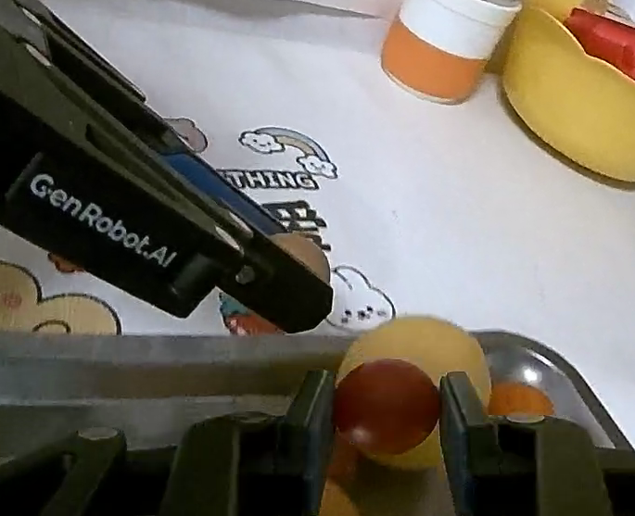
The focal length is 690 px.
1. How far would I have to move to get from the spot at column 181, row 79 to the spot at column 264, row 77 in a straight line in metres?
Approximately 0.062 m
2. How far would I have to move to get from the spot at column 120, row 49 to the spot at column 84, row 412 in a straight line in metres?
Approximately 0.257 m
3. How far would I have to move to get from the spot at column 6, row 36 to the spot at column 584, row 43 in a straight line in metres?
Approximately 0.476 m
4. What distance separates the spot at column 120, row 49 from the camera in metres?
Approximately 0.404 m
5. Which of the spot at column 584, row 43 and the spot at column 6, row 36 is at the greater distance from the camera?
The spot at column 584, row 43
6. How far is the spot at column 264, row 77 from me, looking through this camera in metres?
Approximately 0.446 m
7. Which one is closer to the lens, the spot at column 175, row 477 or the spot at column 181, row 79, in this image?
The spot at column 175, row 477
